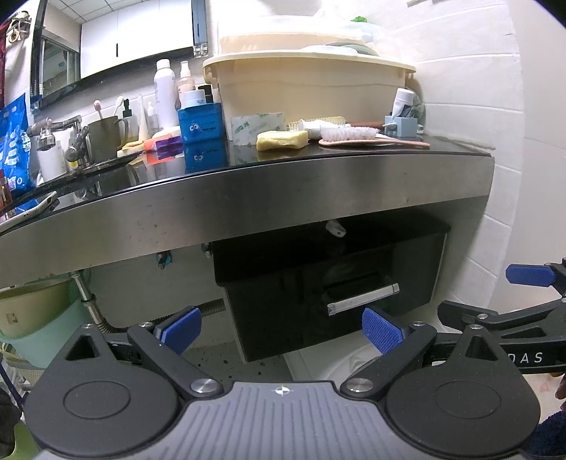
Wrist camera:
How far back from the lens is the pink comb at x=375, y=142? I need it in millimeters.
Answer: In this image, the depth of the pink comb at x=375, y=142 is roughly 310mm.
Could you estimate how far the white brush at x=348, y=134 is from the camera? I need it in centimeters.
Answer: The z-distance from the camera to the white brush at x=348, y=134 is 30.9cm.
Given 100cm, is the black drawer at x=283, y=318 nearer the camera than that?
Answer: yes
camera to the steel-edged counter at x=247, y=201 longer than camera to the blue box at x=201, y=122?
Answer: no
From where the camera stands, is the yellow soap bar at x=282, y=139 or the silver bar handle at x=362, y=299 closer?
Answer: Between the silver bar handle at x=362, y=299 and the yellow soap bar at x=282, y=139, the nearer to the camera turns out to be the yellow soap bar.
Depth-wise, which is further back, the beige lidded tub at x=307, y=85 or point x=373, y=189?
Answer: Measured from the camera, the farther of the beige lidded tub at x=307, y=85 and point x=373, y=189 is the beige lidded tub at x=307, y=85.
